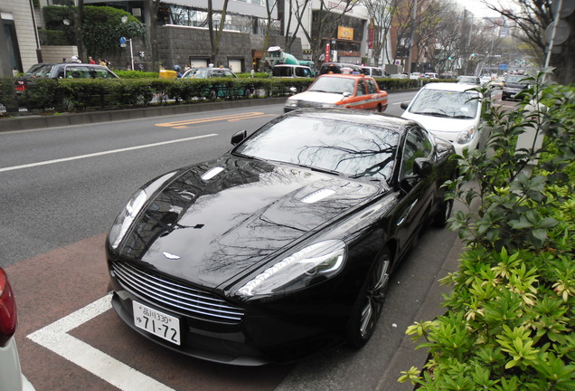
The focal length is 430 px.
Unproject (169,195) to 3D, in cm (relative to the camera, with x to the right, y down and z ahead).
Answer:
(-90, 0, 327)

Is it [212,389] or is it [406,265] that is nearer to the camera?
[212,389]

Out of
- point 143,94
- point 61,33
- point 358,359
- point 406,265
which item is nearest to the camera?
point 358,359

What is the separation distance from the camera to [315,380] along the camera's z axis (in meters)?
2.69

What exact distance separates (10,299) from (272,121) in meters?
3.27

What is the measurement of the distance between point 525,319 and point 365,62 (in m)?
61.0

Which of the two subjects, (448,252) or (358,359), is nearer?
(358,359)

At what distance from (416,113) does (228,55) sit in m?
32.3

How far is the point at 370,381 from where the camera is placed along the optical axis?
271cm

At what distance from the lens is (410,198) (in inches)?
148

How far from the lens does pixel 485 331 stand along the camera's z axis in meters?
1.87

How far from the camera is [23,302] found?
133 inches

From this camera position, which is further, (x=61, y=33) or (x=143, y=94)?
(x=61, y=33)

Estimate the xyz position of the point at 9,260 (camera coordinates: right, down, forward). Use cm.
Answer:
(-263, 61, 405)

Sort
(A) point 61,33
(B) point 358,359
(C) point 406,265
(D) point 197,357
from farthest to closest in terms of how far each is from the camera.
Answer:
1. (A) point 61,33
2. (C) point 406,265
3. (B) point 358,359
4. (D) point 197,357

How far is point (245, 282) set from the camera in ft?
7.84

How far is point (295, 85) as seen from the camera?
73.6ft

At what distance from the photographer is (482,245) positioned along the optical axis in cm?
267

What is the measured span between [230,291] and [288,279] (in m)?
0.34

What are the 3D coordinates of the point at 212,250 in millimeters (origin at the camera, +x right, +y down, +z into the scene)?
(-458, 332, 2594)

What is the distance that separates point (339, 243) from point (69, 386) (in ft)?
5.98

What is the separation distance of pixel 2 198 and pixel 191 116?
10104mm

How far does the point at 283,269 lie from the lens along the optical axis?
8.09ft
